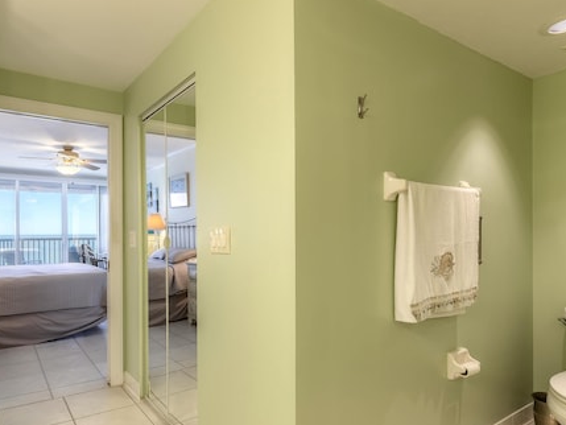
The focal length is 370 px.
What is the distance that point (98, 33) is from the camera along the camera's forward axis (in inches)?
79.3

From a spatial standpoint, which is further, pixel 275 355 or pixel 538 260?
pixel 538 260

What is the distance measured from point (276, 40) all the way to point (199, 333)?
1.41 metres

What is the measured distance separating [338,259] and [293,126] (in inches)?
20.9

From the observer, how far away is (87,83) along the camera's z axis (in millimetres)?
2660

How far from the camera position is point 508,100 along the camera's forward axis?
2432 millimetres

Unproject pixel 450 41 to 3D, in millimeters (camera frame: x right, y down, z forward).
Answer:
(820, -848, 2033)

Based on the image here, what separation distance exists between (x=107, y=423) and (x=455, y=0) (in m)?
2.93

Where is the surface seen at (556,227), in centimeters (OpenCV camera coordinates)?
(166, 10, 253)

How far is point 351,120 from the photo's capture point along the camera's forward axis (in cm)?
154

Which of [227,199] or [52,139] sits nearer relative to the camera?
[227,199]

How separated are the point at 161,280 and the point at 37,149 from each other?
4.09 meters

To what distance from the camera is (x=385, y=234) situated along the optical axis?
1.67 m

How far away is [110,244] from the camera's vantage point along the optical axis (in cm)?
274

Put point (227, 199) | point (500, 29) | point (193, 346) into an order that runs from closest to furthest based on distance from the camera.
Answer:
point (227, 199), point (500, 29), point (193, 346)

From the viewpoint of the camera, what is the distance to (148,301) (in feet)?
8.20

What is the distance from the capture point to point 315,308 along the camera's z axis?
1.38 meters

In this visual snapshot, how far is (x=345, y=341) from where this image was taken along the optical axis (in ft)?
4.87

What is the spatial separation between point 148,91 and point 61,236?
6.29 m

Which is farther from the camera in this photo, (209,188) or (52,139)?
(52,139)

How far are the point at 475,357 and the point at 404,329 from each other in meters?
0.67

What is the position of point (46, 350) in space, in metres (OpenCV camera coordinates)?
(-2.41, 1.41, 3.48)

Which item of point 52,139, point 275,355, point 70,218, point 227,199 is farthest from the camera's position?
point 70,218
